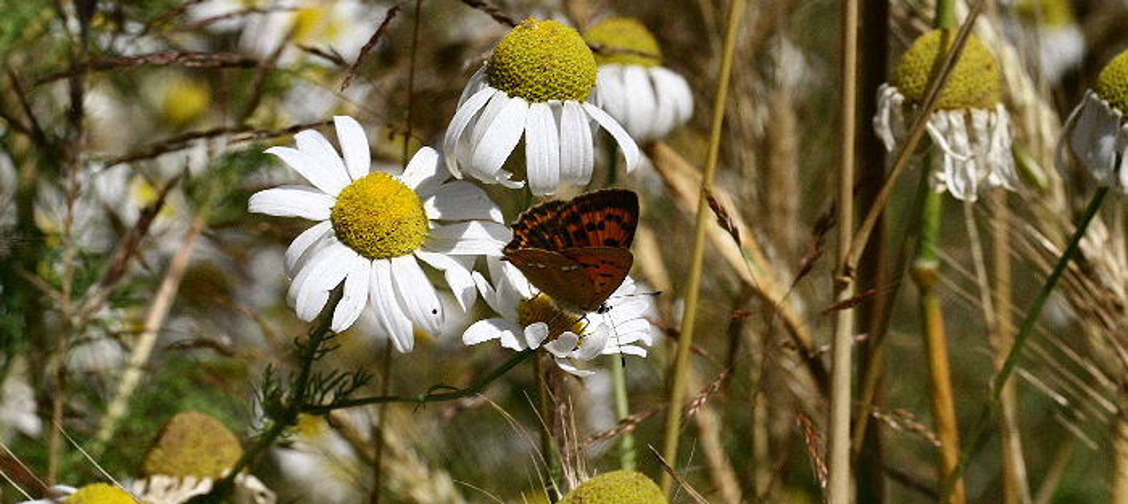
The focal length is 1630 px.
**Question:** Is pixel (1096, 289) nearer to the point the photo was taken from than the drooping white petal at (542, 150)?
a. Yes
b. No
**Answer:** b. No

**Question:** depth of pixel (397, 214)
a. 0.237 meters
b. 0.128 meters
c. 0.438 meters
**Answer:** a. 0.237 meters

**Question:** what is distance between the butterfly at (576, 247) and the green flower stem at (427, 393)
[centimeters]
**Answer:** 3.1 centimeters

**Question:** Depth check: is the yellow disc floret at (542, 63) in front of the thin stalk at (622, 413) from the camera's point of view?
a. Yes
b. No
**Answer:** a. Yes

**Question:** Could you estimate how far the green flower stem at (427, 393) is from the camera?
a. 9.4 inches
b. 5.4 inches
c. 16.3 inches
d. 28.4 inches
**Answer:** a. 9.4 inches

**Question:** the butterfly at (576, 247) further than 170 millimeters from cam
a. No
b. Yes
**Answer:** b. Yes

